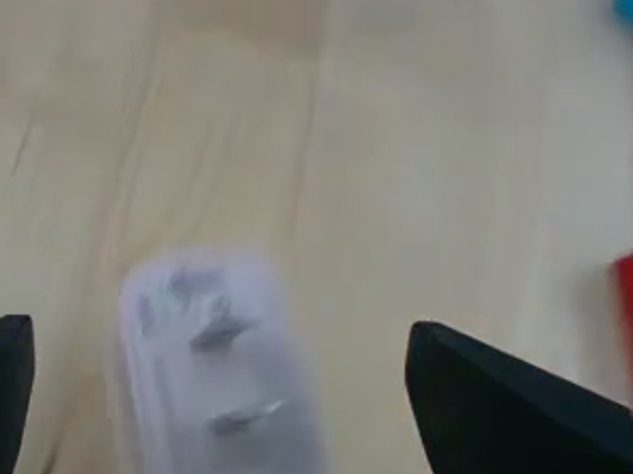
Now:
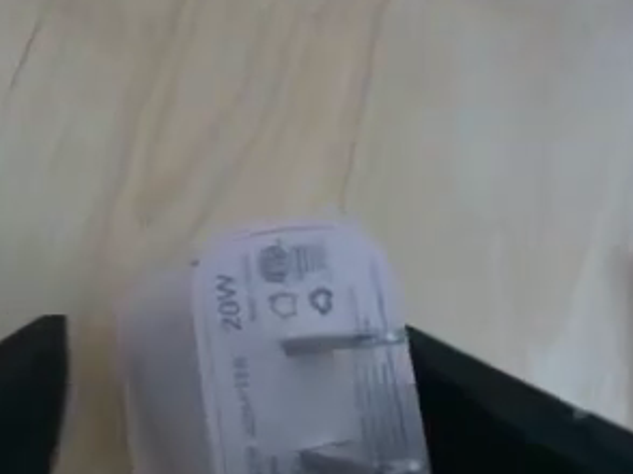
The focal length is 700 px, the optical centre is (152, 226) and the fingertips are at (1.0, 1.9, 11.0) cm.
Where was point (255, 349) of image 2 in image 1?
[169, 348]
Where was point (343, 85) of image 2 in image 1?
[285, 152]
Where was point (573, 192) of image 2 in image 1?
[506, 220]
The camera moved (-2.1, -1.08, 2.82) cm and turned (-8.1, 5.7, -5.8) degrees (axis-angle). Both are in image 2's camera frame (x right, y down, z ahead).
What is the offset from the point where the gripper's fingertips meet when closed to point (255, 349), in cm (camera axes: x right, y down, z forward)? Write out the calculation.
In image 1: (169, 348)
Lens distortion: small
With the camera's turn undone = (169, 348) rotated by (8.1, -5.7, 5.8) degrees = (92, 246)
Disparity in x = 92 - 255 = -163 px
Pixels from centre = 92 - 152 = -60 px
Depth = (focal length · move right - pixels from centre · move ahead) / disparity = (700 · (-2.1) - (-60) · 2.82) / (-163) = (-1470 - (-169.2)) / (-163) = -1300.8 / (-163) = 8.0 cm
Right of the camera = (x - centre x) · depth / focal length = (255 - 152) · 8.0 / 700 = 1.2 cm
Down from the camera = (y - centre y) · depth / focal length = (349 - 226) · 8.0 / 700 = 1.4 cm
Offset = (right, down, depth) - fingertips = (1.2, 1.4, 8.0) - (1.0, 1.9, 11.0) = (0.2, -0.5, -3.0) cm
Between the fingers? maybe
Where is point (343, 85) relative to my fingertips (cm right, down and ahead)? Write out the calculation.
In image 1: (285, 152)
Lens distortion: small
With the camera's turn undone = (285, 152) rotated by (8.1, -5.7, 5.8) degrees = (228, 62)
Disparity in x = 228 - 343 = -115 px
Pixels from centre = 228 - 152 = 76 px
Depth = (focal length · move right - pixels from centre · move ahead) / disparity = (700 · (-2.1) - 76 · 2.82) / (-115) = (-1470 - 214.32) / (-115) = -1684.32 / (-115) = 14.6 cm
Right of the camera = (x - centre x) · depth / focal length = (343 - 152) · 14.6 / 700 = 4.0 cm
Down from the camera = (y - centre y) · depth / focal length = (85 - 226) · 14.6 / 700 = -2.9 cm
Offset = (right, down, depth) - fingertips = (4.0, -2.9, 14.6) - (1.0, 1.9, 11.0) = (3.0, -4.8, 3.6) cm
Between the fingers? no
